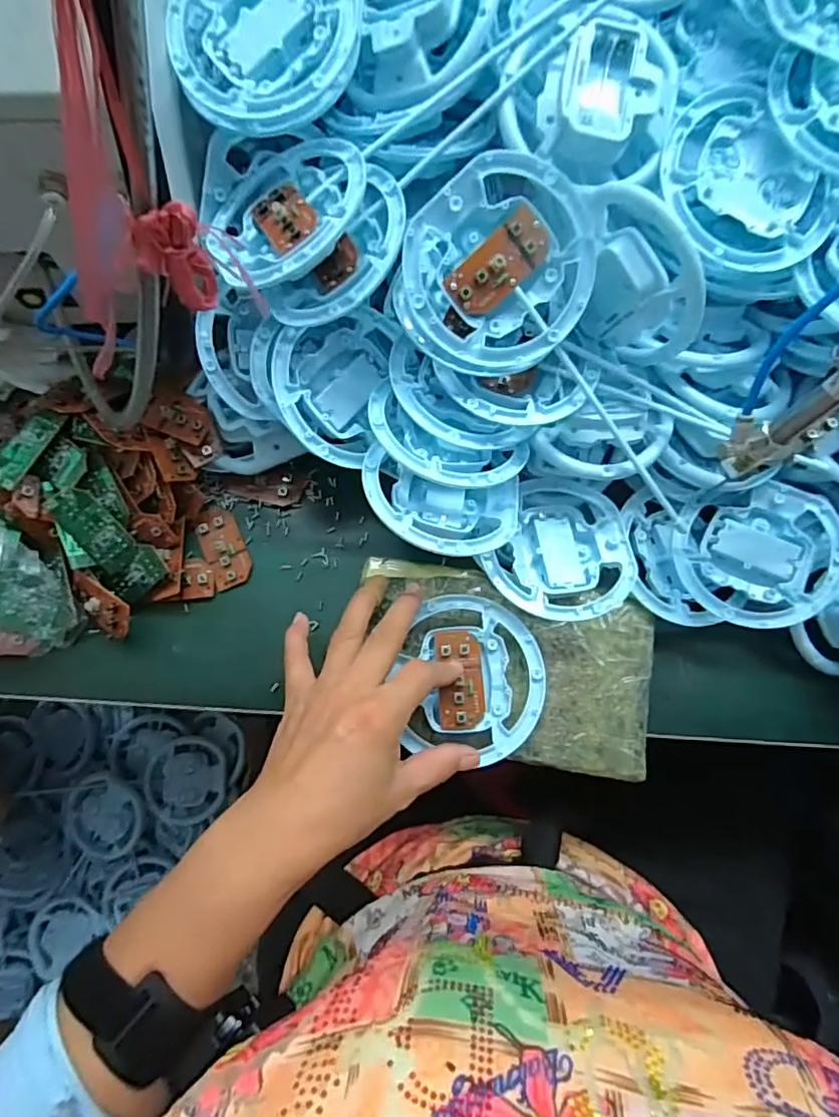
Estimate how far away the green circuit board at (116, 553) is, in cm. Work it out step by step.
Edges: (49, 497), (155, 588)
Physical size ~ 9.4 cm
Size in pixels = sqrt((155 - 49)**2 + (588 - 497)**2) = 140 px
Focal length ~ 560 px
Depth = focal length * physical size / size in pixels = 560 * 9.4 / 140 = 37.6 cm
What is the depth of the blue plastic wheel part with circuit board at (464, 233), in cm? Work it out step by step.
Edges: (494, 150), (494, 376)
Physical size ~ 12.7 cm
Size in pixels = 376 - 150 = 226 px
Depth = focal length * physical size / size in pixels = 560 * 12.7 / 226 = 31.5 cm
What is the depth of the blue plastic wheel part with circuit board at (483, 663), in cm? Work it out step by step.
Edges: (480, 595), (480, 766)
Physical size ~ 11.1 cm
Size in pixels = 766 - 595 = 171 px
Depth = focal length * physical size / size in pixels = 560 * 11.1 / 171 = 36.4 cm
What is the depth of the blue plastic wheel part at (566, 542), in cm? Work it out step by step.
Edges: (476, 560), (636, 560)
Physical size ~ 10.9 cm
Size in pixels = 636 - 476 = 160 px
Depth = focal length * physical size / size in pixels = 560 * 10.9 / 160 = 38.1 cm
